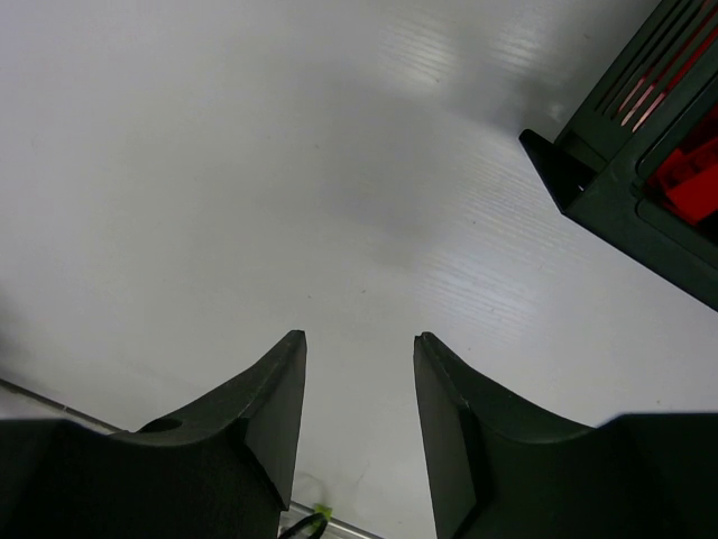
Q: quick check: the black container located at column 628, row 191 left or right of the tool tip
A: Right.
Q: Does the TCP fall short of the black container located at column 628, row 191 after 0.01 m along its heading? Return a boolean.
A: True
